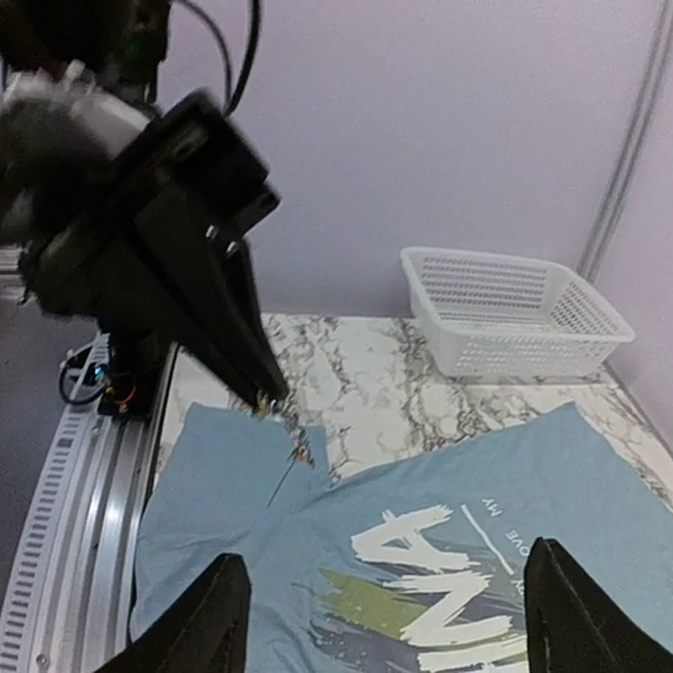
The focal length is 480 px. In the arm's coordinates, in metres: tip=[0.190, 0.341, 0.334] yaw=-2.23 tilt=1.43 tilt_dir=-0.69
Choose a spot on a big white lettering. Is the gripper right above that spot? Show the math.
Big white lettering: at (433, 630)
Where the gripper would land: below the image
Offset right in the image ≈ 0.111 m
Offset up in the image ≈ 0.114 m
Image right, in the arm's axes = (cos(yaw), sin(yaw)) = (cos(-2.23), sin(-2.23)) = (-0.612, -0.790)
Image up, in the arm's axes = (-sin(yaw), cos(yaw)) = (0.790, -0.612)
Move = offset right × image right + offset up × image up = 0.111 × (-0.612, -0.790) + 0.114 × (0.790, -0.612) = (0.022, -0.157) m
Target = tip + move = (0.190, 0.341) + (0.022, -0.157) = (0.212, 0.184) m
Length of the move = √(0.022² + (-0.157)²) = 0.159 m
Lined up (within 0.02 m)? 0.159 ≥ 0.02, so no
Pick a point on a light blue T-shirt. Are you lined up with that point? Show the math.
Light blue T-shirt: at (390, 571)
Where the gripper would land: below the image
Offset right in the image ≈ 0.071 m
Offset up in the image ≈ 0.176 m
Image right, in the arm's axes = (cos(yaw), sin(yaw)) = (cos(-2.23), sin(-2.23)) = (-0.612, -0.790)
Image up, in the arm's axes = (-sin(yaw), cos(yaw)) = (0.790, -0.612)
Move = offset right × image right + offset up × image up = 0.071 × (-0.612, -0.790) + 0.176 × (0.790, -0.612) = (0.096, -0.164) m
Target = tip + move = (0.190, 0.341) + (0.096, -0.164) = (0.286, 0.177) m
Length of the move = √(0.096² + (-0.164)²) = 0.190 m
Lined up (within 0.02 m)? 0.190 ≥ 0.02, so no
